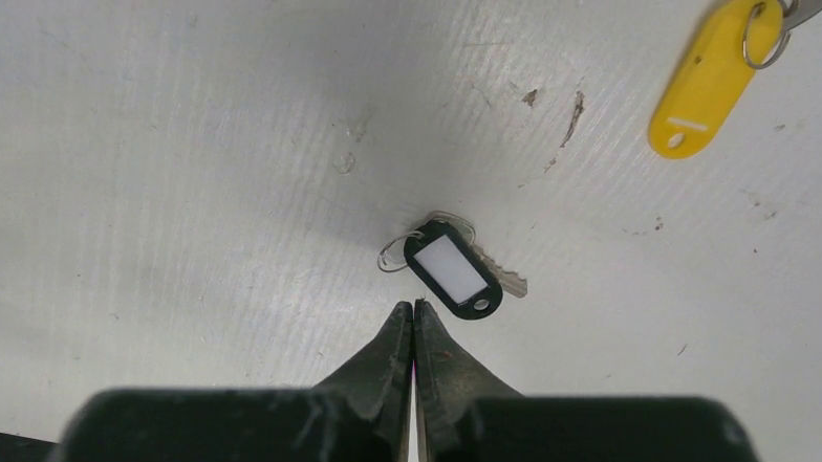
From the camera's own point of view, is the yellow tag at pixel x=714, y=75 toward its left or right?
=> right
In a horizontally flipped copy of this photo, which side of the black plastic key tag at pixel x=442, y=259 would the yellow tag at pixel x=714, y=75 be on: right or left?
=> left
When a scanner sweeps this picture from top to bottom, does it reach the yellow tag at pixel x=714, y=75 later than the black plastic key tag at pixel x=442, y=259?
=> no
